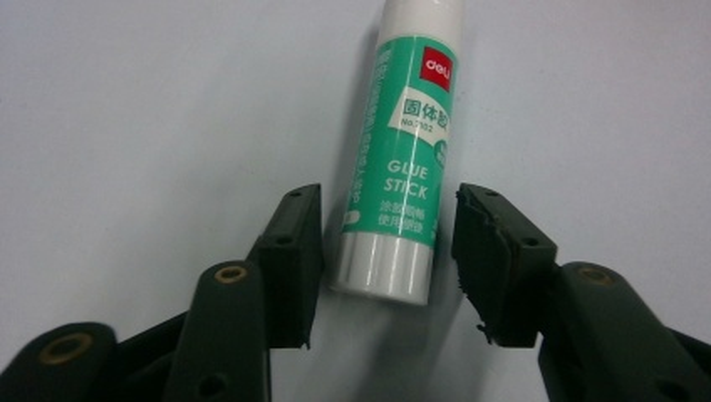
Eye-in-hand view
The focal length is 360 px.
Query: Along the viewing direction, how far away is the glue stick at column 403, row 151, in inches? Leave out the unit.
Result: 3.5
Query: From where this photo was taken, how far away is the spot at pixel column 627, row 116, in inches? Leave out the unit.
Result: 4.6
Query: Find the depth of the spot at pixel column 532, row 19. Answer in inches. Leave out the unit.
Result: 5.1
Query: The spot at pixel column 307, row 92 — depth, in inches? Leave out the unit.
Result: 4.9
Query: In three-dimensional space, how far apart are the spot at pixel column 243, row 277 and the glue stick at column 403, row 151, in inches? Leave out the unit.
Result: 1.9
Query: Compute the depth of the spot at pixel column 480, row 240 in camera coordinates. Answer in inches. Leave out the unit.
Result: 3.1
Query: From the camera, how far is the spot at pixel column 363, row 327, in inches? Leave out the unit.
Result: 4.0
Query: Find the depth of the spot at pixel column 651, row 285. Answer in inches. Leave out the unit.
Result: 4.0
